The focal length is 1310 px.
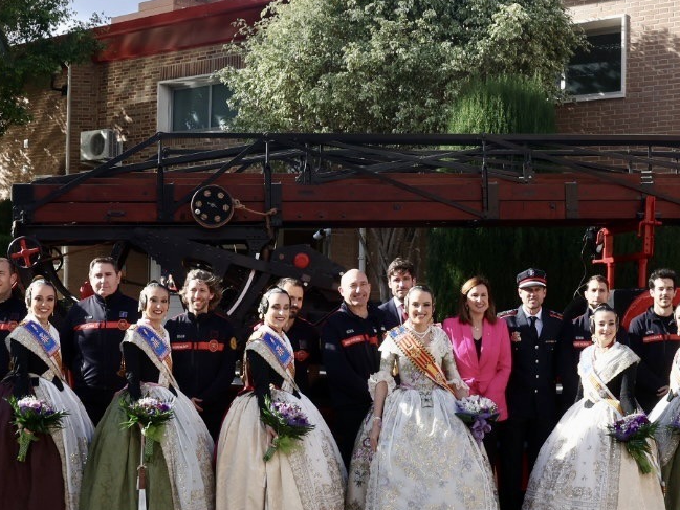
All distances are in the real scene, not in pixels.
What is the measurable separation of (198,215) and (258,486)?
3.06m

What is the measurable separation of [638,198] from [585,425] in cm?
327

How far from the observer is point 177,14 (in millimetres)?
20396

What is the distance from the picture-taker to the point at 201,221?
974cm

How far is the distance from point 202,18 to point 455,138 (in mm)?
10884

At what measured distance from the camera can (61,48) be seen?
21026 mm

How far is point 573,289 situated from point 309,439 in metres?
8.26

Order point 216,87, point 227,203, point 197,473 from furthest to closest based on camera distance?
1. point 216,87
2. point 227,203
3. point 197,473

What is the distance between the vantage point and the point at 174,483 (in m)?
7.14

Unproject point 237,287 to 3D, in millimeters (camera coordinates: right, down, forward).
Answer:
(-775, 249, 9995)

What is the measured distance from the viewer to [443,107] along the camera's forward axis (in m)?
15.8

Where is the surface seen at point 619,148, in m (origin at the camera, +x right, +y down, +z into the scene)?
(2.44, -0.93, 11.35)

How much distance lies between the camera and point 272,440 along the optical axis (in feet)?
23.6

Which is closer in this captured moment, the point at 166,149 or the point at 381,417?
the point at 381,417

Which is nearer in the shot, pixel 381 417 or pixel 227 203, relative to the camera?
pixel 381 417

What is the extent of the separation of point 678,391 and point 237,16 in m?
13.4

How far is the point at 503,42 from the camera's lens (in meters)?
15.3

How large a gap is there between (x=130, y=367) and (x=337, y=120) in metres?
9.27

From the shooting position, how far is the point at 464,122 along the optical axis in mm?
14271

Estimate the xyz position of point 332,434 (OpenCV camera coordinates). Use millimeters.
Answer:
(-43, 1083, 7903)

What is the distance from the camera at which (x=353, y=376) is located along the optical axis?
8.01 metres

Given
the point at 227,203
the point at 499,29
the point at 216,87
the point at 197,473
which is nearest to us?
the point at 197,473

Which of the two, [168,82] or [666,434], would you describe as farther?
[168,82]
